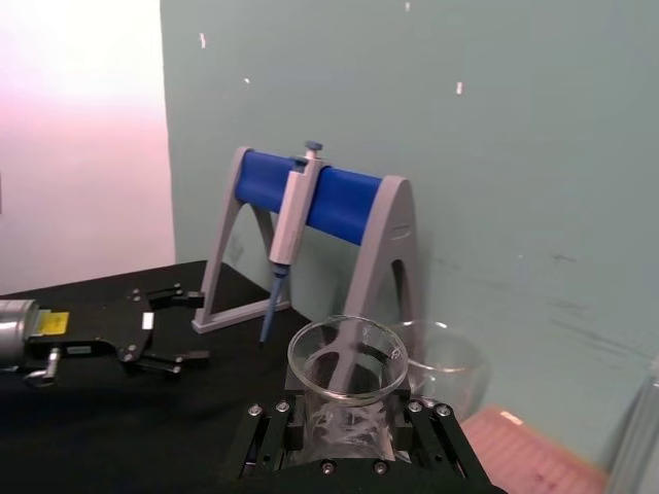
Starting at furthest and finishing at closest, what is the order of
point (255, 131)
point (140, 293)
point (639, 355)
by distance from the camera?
point (255, 131)
point (140, 293)
point (639, 355)

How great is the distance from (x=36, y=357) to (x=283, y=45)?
51.9cm

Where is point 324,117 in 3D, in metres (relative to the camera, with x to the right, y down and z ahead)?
(-0.003, -0.182, 0.569)

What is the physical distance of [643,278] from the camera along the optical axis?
0.31 metres

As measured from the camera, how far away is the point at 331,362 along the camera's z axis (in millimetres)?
169

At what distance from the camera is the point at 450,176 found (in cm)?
43.0

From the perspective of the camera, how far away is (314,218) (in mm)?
447

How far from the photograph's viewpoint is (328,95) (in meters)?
0.56

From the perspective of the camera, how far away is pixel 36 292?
2.263ft

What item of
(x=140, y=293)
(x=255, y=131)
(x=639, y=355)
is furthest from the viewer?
(x=255, y=131)

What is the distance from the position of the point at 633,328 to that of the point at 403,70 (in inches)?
13.26

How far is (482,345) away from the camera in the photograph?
43.2 cm

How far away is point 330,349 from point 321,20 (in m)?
0.51

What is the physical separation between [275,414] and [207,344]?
474 mm

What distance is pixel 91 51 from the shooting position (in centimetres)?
88.6

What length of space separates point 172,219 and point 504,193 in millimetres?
927

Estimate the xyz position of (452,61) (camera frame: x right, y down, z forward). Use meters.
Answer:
(0.127, -0.188, 0.407)

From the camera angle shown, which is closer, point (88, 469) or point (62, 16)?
point (88, 469)

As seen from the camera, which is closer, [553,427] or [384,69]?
[553,427]

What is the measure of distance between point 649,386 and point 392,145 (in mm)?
334

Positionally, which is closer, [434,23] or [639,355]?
[639,355]

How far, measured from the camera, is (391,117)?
478 millimetres

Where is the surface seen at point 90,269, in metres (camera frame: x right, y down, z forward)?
(-0.601, 0.056, 1.022)
